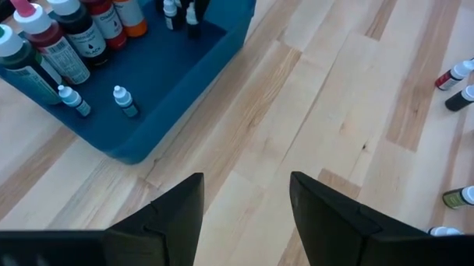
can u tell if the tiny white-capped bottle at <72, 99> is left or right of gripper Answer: left
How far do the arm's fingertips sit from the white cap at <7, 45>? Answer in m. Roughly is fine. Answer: 0.27
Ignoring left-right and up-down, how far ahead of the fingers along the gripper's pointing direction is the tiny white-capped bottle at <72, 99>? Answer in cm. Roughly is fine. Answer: 18
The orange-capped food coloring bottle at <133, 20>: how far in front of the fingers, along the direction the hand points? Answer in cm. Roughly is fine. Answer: 27
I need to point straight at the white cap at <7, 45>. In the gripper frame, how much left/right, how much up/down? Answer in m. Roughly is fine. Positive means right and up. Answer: [-0.21, 0.06]
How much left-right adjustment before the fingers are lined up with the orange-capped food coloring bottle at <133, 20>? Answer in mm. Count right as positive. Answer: -134
